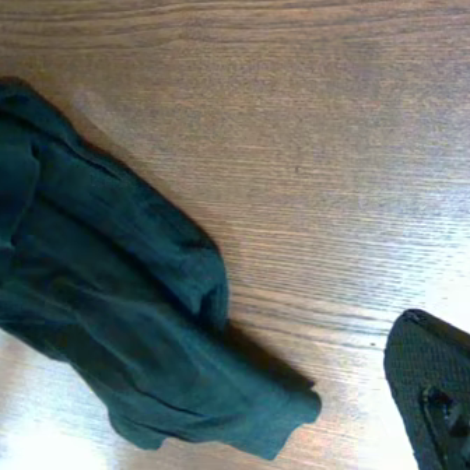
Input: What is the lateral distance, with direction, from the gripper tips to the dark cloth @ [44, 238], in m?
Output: Left by 0.085 m
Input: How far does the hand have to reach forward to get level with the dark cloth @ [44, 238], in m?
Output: Around 0.186 m
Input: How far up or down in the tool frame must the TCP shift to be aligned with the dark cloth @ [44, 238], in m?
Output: Down by 0.062 m
